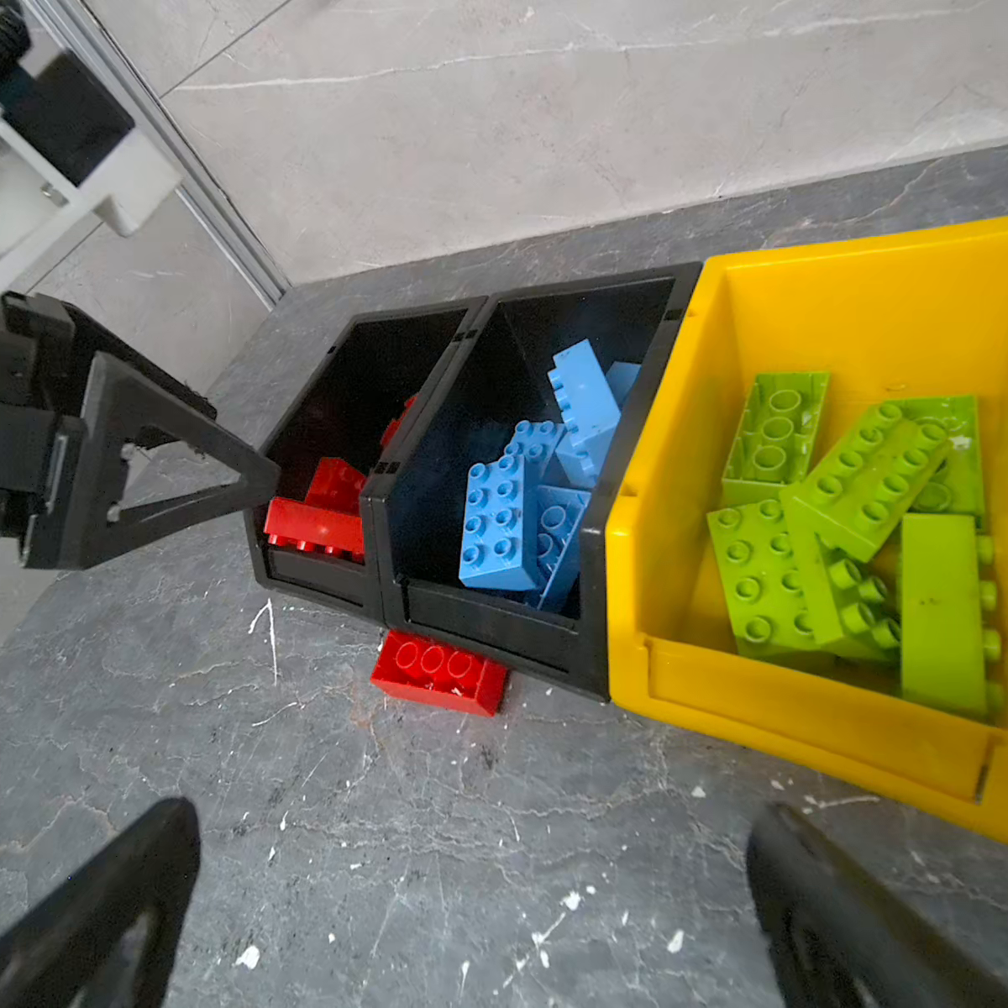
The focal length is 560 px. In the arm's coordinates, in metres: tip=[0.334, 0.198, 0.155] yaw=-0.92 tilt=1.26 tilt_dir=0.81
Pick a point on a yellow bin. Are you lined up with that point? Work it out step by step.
Yellow bin: at (960, 309)
Going straight down, the gripper lands at: (658, 945)
Error right in the picture ≈ 0.169 m
Error up in the picture ≈ 0.172 m
Picture right, in the arm's axes = (cos(yaw), sin(yaw)) = (cos(-0.92), sin(-0.92)) = (0.606, -0.796)
Picture up, in the arm's axes = (-sin(yaw), cos(yaw)) = (0.796, 0.606)
Move = error right * picture right + error up * picture up = 0.169 * (0.606, -0.796) + 0.172 * (0.796, 0.606) = (0.239, -0.030) m
Target = tip + move = (0.334, 0.198) + (0.239, -0.030) = (0.573, 0.168) m
Length of the move = sqrt(0.239^2 + (-0.030)^2) = 0.241 m
Lined up (within 0.02 m)? 0.241 >= 0.02, so no
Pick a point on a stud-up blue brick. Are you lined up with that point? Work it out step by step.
Stud-up blue brick: at (501, 537)
Going straight down, the gripper lands at: (658, 945)
Error right in the picture ≈ -0.029 m
Error up in the picture ≈ 0.138 m
Picture right, in the arm's axes = (cos(yaw), sin(yaw)) = (cos(-0.92), sin(-0.92)) = (0.606, -0.796)
Picture up, in the arm's axes = (-sin(yaw), cos(yaw)) = (0.796, 0.606)
Move = error right * picture right + error up * picture up = -0.029 * (0.606, -0.796) + 0.138 * (0.796, 0.606) = (0.092, 0.107) m
Target = tip + move = (0.334, 0.198) + (0.092, 0.107) = (0.426, 0.305) m
Length of the move = sqrt(0.092^2 + 0.107^2) = 0.141 m
Lined up (within 0.02 m)? 0.141 >= 0.02, so no
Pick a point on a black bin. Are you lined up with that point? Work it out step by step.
Black bin: at (624, 312)
Going straight down, the gripper lands at: (658, 945)
Error right in the picture ≈ 0.051 m (as if seen from straight overhead; perspective puts the point's pixel left of the landing spot)
Error up in the picture ≈ 0.227 m
Picture right, in the arm's axes = (cos(yaw), sin(yaw)) = (cos(-0.92), sin(-0.92)) = (0.606, -0.796)
Picture up, in the arm's axes = (-sin(yaw), cos(yaw)) = (0.796, 0.606)
Move = error right * picture right + error up * picture up = 0.051 * (0.606, -0.796) + 0.227 * (0.796, 0.606) = (0.212, 0.097) m
Target = tip + move = (0.334, 0.198) + (0.212, 0.097) = (0.546, 0.295) m
Length of the move = sqrt(0.212^2 + 0.097^2) = 0.233 m
Lined up (within 0.02 m)? 0.233 >= 0.02, so no
